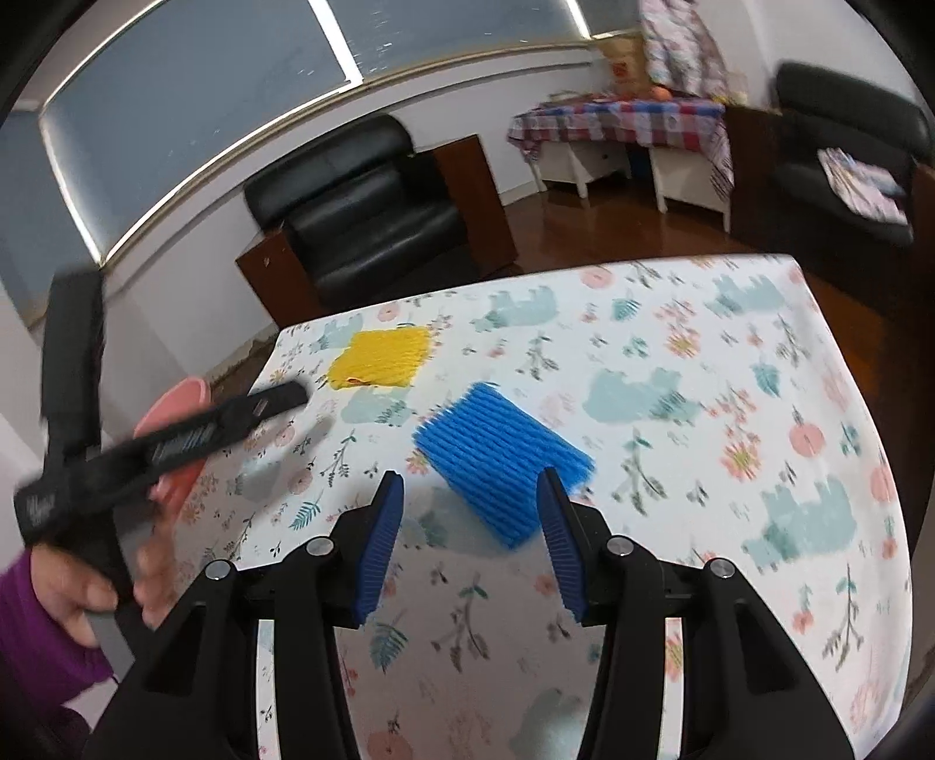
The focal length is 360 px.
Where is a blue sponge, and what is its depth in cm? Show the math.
Position in the image: (491, 452)
Edges: (460, 495), (536, 420)
Span in pixels = sqrt((536 - 460)**2 + (495 - 420)**2) = 107 px
Actual span ~ 5.3 cm
Distance from the camera = focal length * actual span / span in pixels = 360 * 5.3 / 107 = 17.8 cm
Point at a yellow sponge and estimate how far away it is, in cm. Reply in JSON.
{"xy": [378, 357], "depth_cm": 27.4}
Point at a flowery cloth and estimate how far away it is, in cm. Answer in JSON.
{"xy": [702, 381], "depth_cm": 17.0}
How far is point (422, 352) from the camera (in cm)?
26.9
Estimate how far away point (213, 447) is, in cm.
11.6
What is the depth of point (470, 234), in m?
1.200
